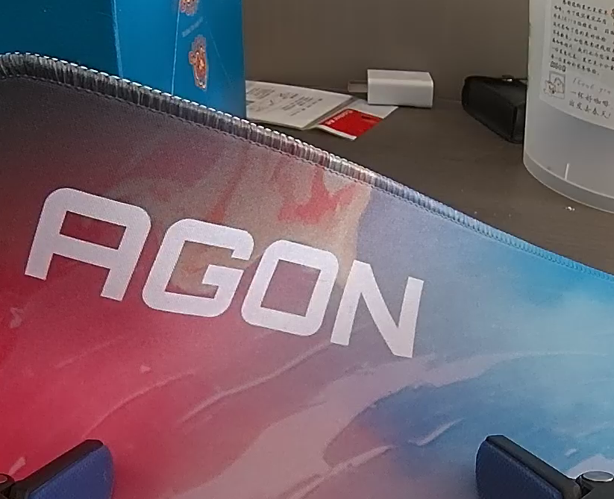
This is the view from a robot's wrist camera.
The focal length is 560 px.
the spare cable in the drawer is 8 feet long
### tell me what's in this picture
a colorful mat with white lettering is held up in front of a dark surface with a white charger, some papers, a black case, a translucent container and a blue box, and two gripper fingers show at the bottom.

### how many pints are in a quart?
2 pints

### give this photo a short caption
agon mat in front of a cluttered desk

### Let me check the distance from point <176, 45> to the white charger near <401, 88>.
About 0.256 meters apart.

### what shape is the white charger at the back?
it's a rectangular block.

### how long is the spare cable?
8 feet

